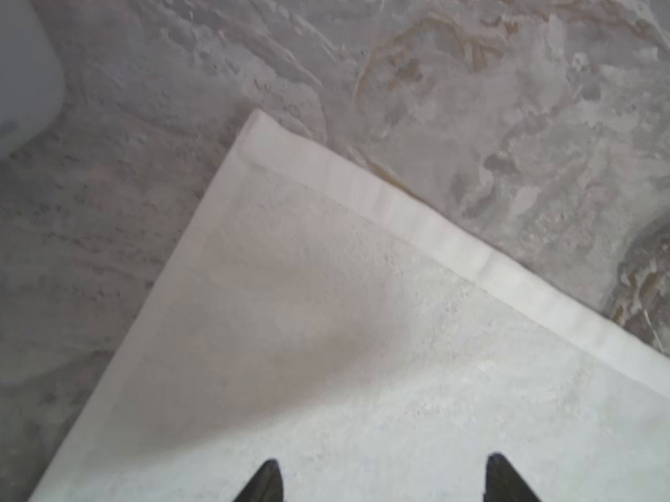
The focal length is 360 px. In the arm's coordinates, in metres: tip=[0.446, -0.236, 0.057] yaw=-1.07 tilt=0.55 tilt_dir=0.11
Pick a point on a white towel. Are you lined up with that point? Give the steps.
White towel: at (342, 341)
Going straight down, the gripper lands at: (356, 421)
Error right in the picture ≈ -0.005 m
Error up in the picture ≈ 0.028 m
Picture right, in the arm's axes = (cos(yaw), sin(yaw)) = (cos(-1.07), sin(-1.07)) = (0.480, -0.877)
Picture up, in the arm's axes = (-sin(yaw), cos(yaw)) = (0.877, 0.480)
Move = error right * picture right + error up * picture up = -0.005 * (0.480, -0.877) + 0.028 * (0.877, 0.480) = (0.022, 0.018) m
New position = tip + move = (0.446, -0.236) + (0.022, 0.018) = (0.468, -0.218) m
Distance to move = sqrt(0.022^2 + 0.018^2) = 0.028 m
Lined up (within 0.02 m)? 0.028 >= 0.02, so no
